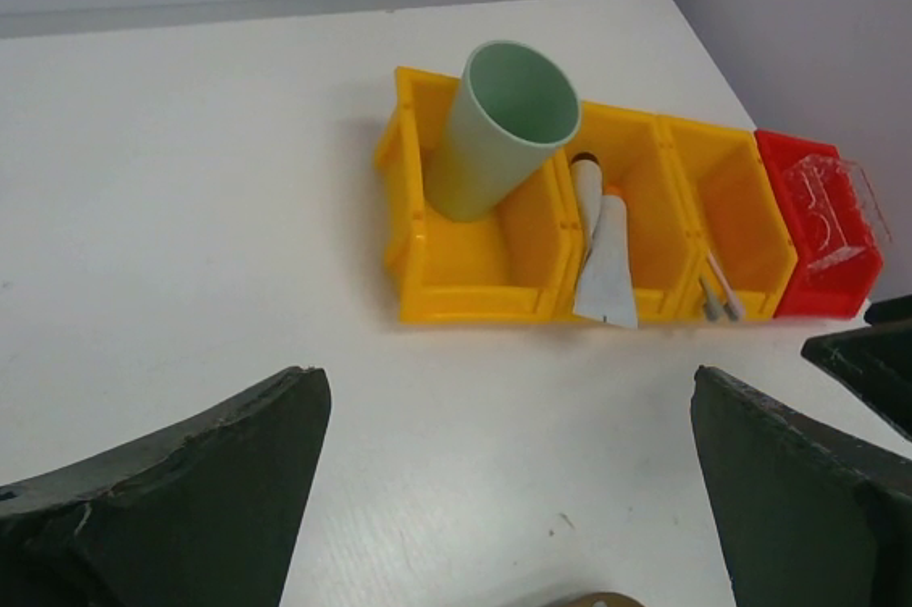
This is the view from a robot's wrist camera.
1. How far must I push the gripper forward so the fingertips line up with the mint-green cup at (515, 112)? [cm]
34 cm
